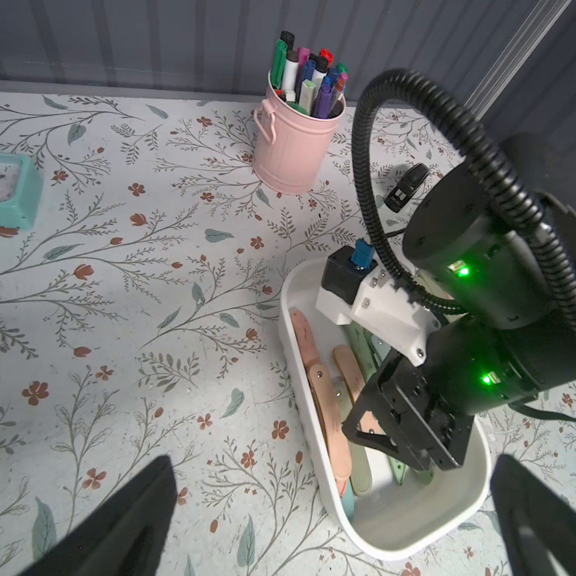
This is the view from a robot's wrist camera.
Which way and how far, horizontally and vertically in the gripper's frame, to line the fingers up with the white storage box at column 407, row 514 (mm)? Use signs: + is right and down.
68, 215

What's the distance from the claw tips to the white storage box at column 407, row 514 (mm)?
252

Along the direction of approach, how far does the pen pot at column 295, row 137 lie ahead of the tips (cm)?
34.3

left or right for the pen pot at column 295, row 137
left

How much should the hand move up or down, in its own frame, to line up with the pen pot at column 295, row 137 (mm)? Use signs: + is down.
-66

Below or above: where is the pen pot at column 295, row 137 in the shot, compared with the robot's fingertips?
above

